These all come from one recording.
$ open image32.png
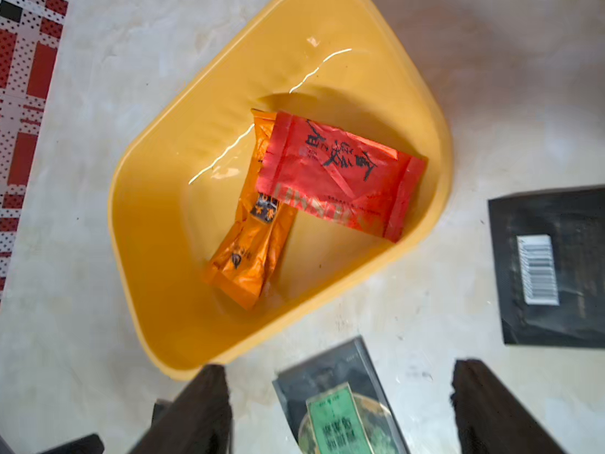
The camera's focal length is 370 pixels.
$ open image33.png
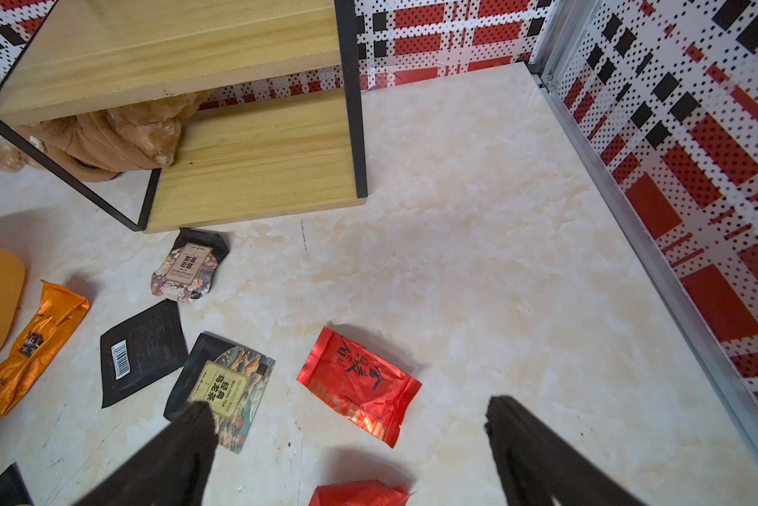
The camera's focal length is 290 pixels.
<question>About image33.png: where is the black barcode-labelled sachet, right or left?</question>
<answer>left</answer>
